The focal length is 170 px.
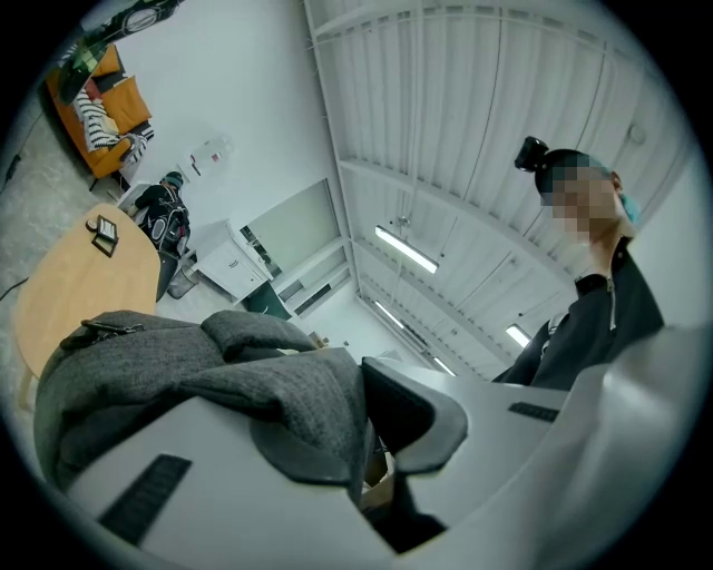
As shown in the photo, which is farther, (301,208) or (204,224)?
(301,208)

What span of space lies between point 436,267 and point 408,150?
4.597ft

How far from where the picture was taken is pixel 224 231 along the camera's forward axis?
167.3 cm

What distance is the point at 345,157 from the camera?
2187 mm

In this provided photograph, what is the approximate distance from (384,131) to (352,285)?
13.732 feet

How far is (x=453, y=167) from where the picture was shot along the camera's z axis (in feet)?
4.21

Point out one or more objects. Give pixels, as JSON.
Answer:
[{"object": "table", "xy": [67, 291]}]

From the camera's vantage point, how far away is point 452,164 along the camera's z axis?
4.165 feet

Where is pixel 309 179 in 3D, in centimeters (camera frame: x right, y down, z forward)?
(-70.4, -154.9, 226.9)

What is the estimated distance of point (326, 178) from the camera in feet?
8.11

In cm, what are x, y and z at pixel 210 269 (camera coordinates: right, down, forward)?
(-171.6, -13.9, 161.4)

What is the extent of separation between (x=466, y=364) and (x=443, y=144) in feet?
14.71

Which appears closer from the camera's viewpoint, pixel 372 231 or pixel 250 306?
pixel 250 306

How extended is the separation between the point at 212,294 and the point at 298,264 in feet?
6.12

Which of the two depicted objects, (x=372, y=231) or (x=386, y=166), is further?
(x=372, y=231)

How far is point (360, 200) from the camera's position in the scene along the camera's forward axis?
2776 mm

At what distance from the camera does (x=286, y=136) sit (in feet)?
5.30

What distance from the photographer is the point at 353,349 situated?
5189mm
